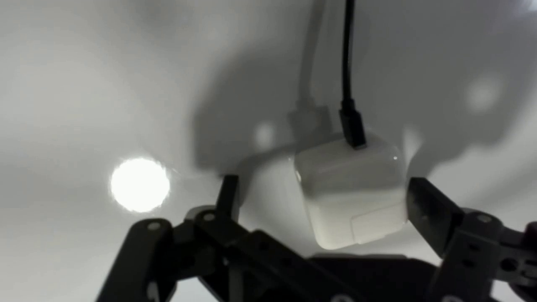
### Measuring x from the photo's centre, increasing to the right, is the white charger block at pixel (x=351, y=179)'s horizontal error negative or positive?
positive

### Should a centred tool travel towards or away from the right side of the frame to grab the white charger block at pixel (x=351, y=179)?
towards

